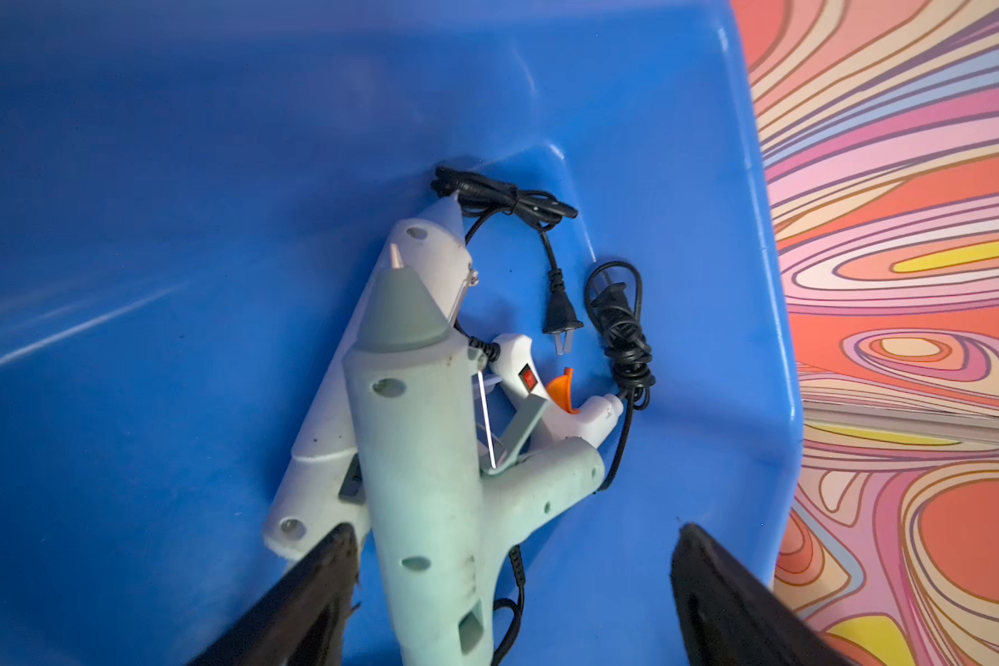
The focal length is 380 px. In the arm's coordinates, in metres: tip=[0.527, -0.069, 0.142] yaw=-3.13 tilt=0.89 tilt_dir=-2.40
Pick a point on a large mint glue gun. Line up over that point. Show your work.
Large mint glue gun: pixel (422, 467)
Going straight down, the gripper lands at: (434, 502)
Error right in the image ≈ -0.006 m
Error up in the image ≈ 0.012 m
Image right, in the arm's axes = (cos(yaw), sin(yaw)) = (cos(-3.13), sin(-3.13)) = (-1.000, -0.012)
Image up, in the arm's axes = (-sin(yaw), cos(yaw)) = (0.012, -1.000)
Move = error right × image right + error up × image up = -0.006 × (-1.000, -0.012) + 0.012 × (0.012, -1.000) = (0.006, -0.012) m
Target = tip + move = (0.527, -0.069) + (0.006, -0.012) = (0.533, -0.081) m
Distance to move = √(0.006² + (-0.012)²) = 0.013 m
Already lined up (within 0.02 m)? 0.013 < 0.02, so yes
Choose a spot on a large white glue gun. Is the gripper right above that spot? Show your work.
Large white glue gun: pixel (322, 433)
Going straight down, the gripper lands at: (434, 502)
Error right in the image ≈ -0.021 m
Error up in the image ≈ 0.018 m
Image right, in the arm's axes = (cos(yaw), sin(yaw)) = (cos(-3.13), sin(-3.13)) = (-1.000, -0.012)
Image up, in the arm's axes = (-sin(yaw), cos(yaw)) = (0.012, -1.000)
Move = error right × image right + error up × image up = -0.021 × (-1.000, -0.012) + 0.018 × (0.012, -1.000) = (0.021, -0.018) m
Target = tip + move = (0.527, -0.069) + (0.021, -0.018) = (0.548, -0.087) m
Distance to move = √(0.021² + (-0.018)²) = 0.028 m
Lined up (within 0.02 m)? 0.028 ≥ 0.02, so no
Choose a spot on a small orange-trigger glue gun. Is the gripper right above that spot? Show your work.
Small orange-trigger glue gun: pixel (521, 373)
Going straight down, the gripper lands at: (434, 502)
Error right in the image ≈ 0.094 m
Error up in the image ≈ 0.036 m
Image right, in the arm's axes = (cos(yaw), sin(yaw)) = (cos(-3.13), sin(-3.13)) = (-1.000, -0.012)
Image up, in the arm's axes = (-sin(yaw), cos(yaw)) = (0.012, -1.000)
Move = error right × image right + error up × image up = 0.094 × (-1.000, -0.012) + 0.036 × (0.012, -1.000) = (-0.094, -0.037) m
Target = tip + move = (0.527, -0.069) + (-0.094, -0.037) = (0.433, -0.106) m
Distance to move = √((-0.094)² + (-0.037)²) = 0.101 m
Lined up (within 0.02 m)? 0.101 ≥ 0.02, so no
